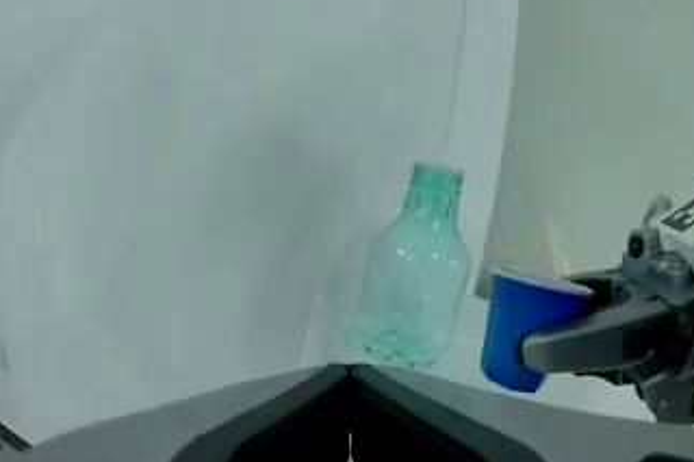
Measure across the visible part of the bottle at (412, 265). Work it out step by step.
True size: about 12.5 cm
Opposite edges: (368, 254), (467, 279)
Size in the image = sqrt((467 - 368)^2 + (279 - 254)^2) = 102 px
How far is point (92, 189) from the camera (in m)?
0.544
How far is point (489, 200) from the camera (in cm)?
50.2
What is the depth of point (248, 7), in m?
0.510
